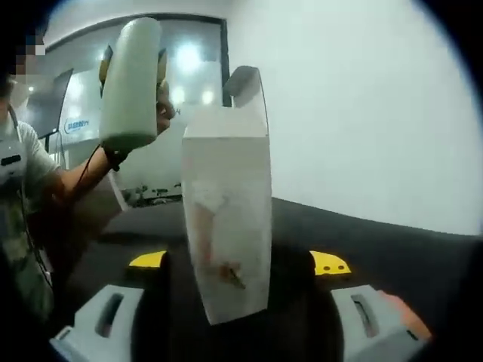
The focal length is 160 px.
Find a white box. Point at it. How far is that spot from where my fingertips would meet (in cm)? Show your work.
Where the fingertips would meet: at (254, 245), depth: about 12.8 cm
White box: at (226, 215), depth: about 11.1 cm
Forward = object depth - fingertip depth = 11.1 - 12.8 = -1.7 cm
Right of the fingertips: about -2.1 cm
Down from the fingertips: about -3.1 cm
Total distance = sqrt(forward^2 + right^2 + down^2) = sqrt((-1.7)^2 + (-2.1)^2 + (-3.1)^2) = 4.1 cm
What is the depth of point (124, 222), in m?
0.42
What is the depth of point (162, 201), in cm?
91.4
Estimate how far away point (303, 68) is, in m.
0.46
